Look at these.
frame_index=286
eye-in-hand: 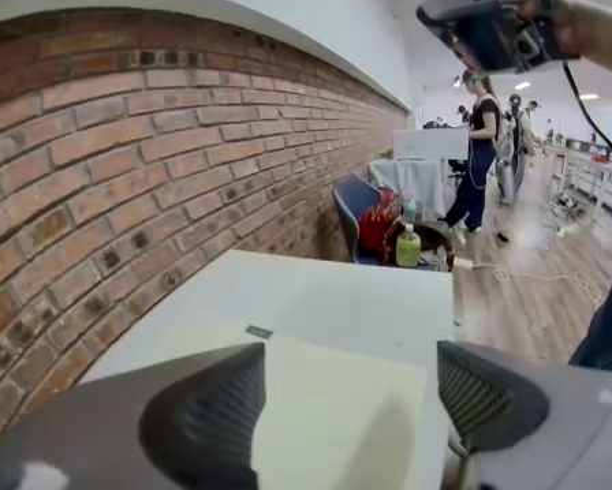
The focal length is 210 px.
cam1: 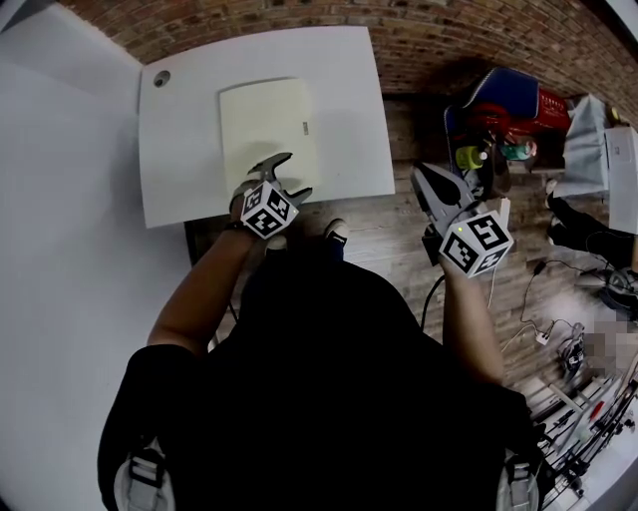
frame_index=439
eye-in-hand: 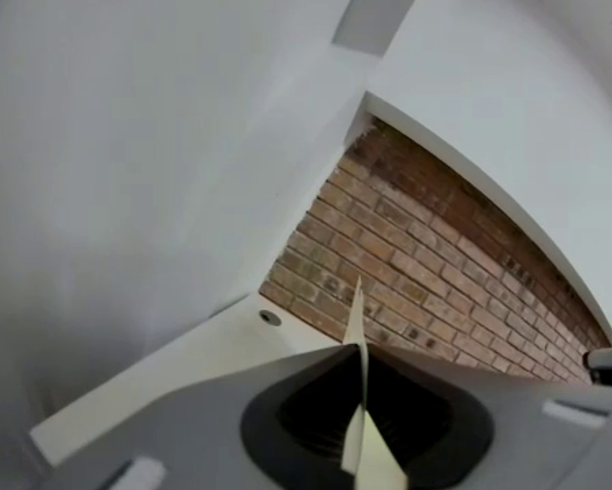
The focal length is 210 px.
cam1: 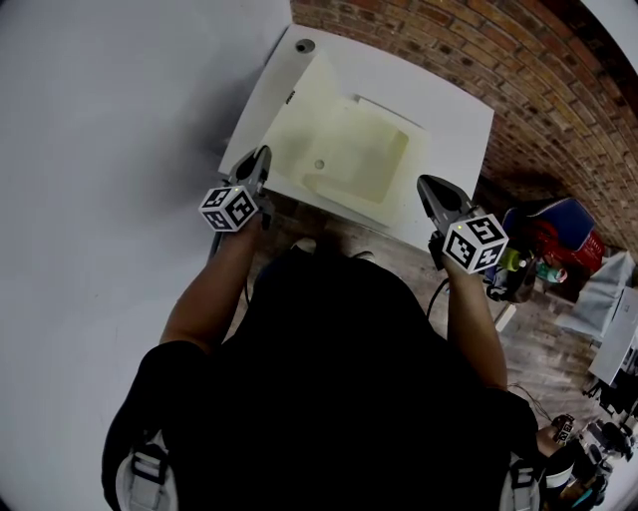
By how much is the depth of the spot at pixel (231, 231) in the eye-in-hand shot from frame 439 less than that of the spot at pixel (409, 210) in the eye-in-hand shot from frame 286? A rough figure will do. 18 inches
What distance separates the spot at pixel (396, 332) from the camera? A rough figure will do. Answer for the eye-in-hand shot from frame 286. Around 10 inches
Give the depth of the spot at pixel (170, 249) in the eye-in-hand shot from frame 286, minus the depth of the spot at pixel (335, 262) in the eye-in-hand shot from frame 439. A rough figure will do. -5 inches
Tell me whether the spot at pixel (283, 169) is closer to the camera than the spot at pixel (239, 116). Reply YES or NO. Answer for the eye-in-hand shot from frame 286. NO
